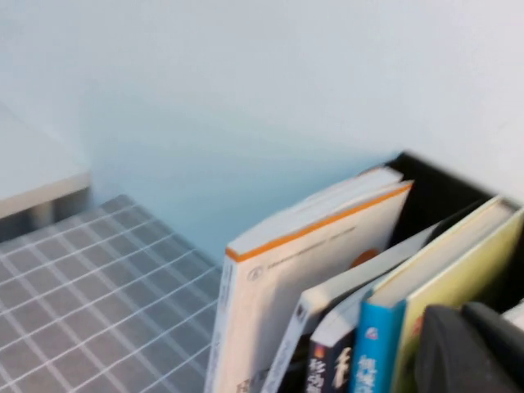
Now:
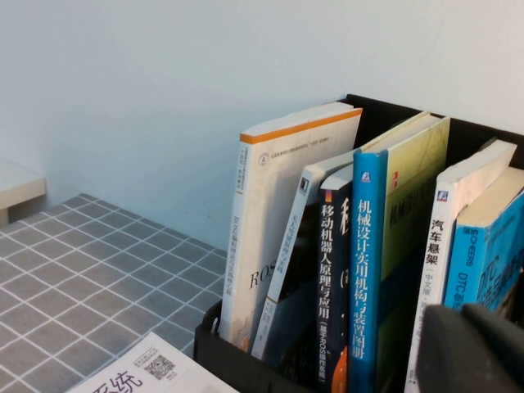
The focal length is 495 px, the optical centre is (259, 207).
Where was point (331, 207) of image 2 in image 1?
[321, 363]
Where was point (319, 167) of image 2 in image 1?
[323, 292]
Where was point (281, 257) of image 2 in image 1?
[271, 377]
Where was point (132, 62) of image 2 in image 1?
[170, 75]
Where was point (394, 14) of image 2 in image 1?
[468, 69]
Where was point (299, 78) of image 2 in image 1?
[345, 124]
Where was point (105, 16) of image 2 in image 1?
[145, 21]
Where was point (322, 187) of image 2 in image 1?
[313, 337]
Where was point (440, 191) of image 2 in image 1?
hidden
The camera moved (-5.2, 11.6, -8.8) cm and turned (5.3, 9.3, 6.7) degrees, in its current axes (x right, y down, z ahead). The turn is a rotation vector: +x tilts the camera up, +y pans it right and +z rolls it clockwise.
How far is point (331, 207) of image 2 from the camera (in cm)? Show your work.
Match in image 1: (321, 363)
Lens distortion: small
Corrected for the turn = (321, 363) rotated by (-5.3, -9.3, -6.7) degrees = (262, 409)
Disparity in y = 409 - 207 = 202 px
Pixels from centre = 409 - 207 = 202 px
Depth = (focal length * move down - pixels from centre * move ahead) / disparity = (495 * 11.6 - 202 * (-8.8)) / 202 = (5742 - (-1777.6)) / 202 = 7519.6 / 202 = 37.2 cm
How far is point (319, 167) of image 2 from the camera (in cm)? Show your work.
Match in image 1: (323, 292)
Lens distortion: small
Corrected for the turn = (323, 292) rotated by (-5.3, -9.3, -6.7) degrees = (255, 335)
Disparity in y = 335 - 167 = 168 px
Pixels from centre = 335 - 207 = 128 px
Depth = (focal length * move down - pixels from centre * move ahead) / disparity = (495 * 11.6 - 128 * (-8.8)) / 168 = (5742 - (-1126.4)) / 168 = 6868.4 / 168 = 40.9 cm
